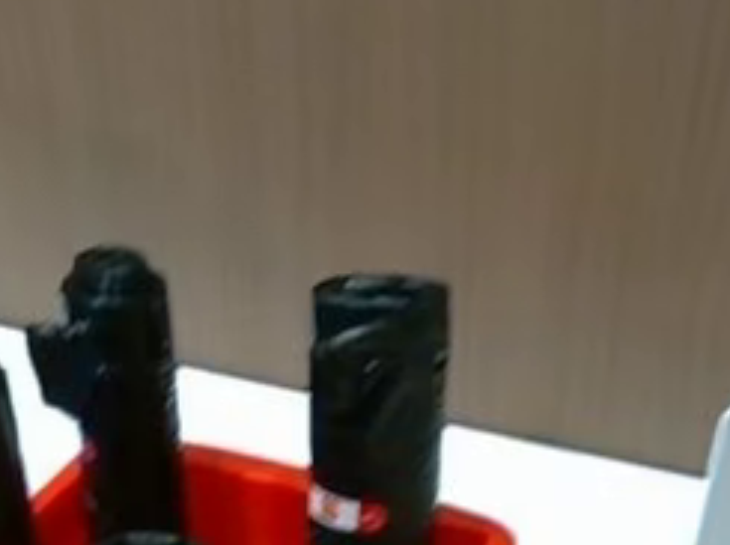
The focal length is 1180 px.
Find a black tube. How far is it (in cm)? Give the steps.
Position in the image: (379, 358)
Edge pixels: (312, 501), (434, 508)
Size in the image = sqrt((434 - 312)^2 + (508 - 501)^2) = 122 px
Real size ≈ 4.1 cm
Depth = focal length * real size / size in the image = 1180 * 4.1 / 122 = 39.7 cm
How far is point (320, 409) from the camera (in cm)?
38.3
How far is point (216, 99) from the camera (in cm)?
59.7
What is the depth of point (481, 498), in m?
0.56
